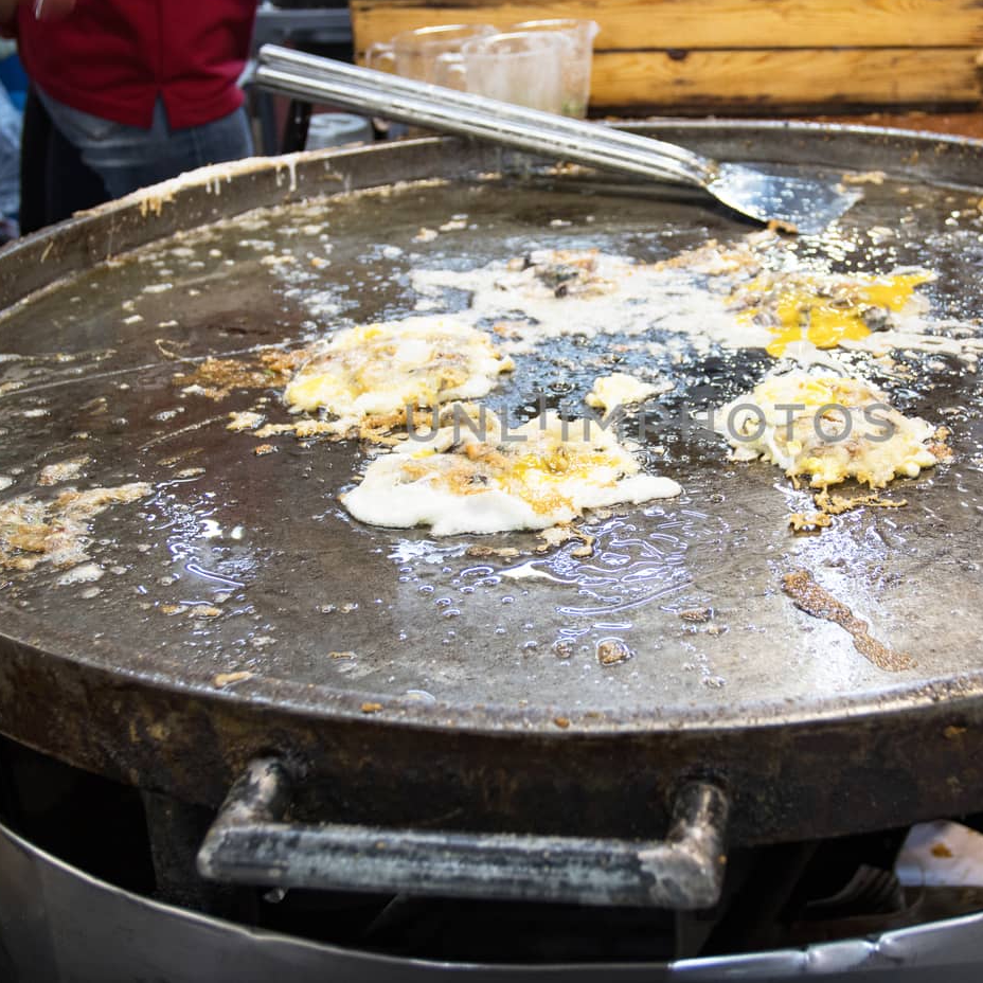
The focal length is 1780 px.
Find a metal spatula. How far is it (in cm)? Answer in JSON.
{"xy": [561, 136], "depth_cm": 114.4}
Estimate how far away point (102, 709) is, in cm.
72.1
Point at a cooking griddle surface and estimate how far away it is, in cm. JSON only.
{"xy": [667, 561], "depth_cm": 80.1}
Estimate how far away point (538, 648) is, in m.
0.758
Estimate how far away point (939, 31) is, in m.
1.416
